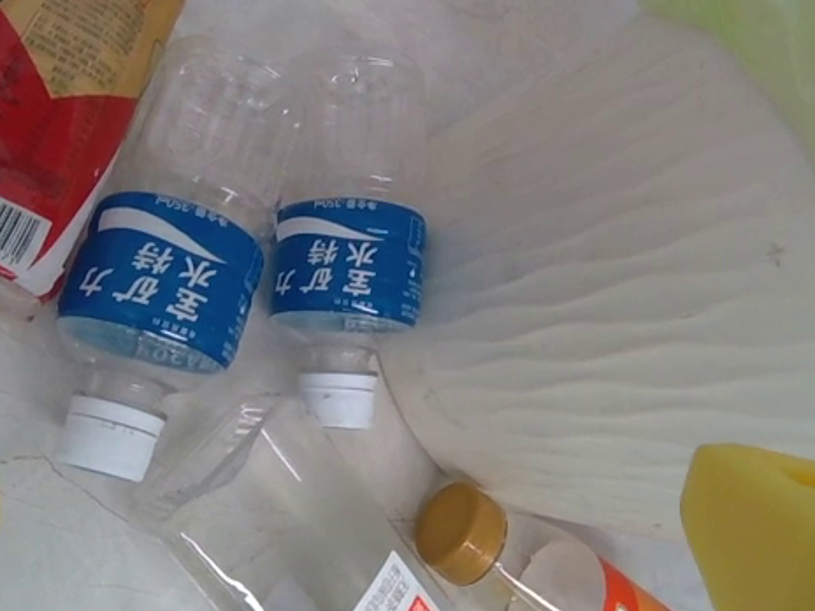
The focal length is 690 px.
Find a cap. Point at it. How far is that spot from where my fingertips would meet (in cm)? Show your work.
Where the fingertips would meet: at (338, 482), depth ≈ 9.3 cm
Cap: at (461, 525), depth ≈ 29.6 cm
Ahead = object depth − fingertip depth = 29.6 − 9.3 = 20.3 cm
Right of the fingertips ≈ 5.5 cm
Down from the fingertips ≈ 9.6 cm
Distance = √(ahead² + right² + down²) = √(20.3² + 5.5² + 9.6²) = 23.1 cm
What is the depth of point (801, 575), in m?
0.073
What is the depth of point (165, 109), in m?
0.247
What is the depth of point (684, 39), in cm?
22.1
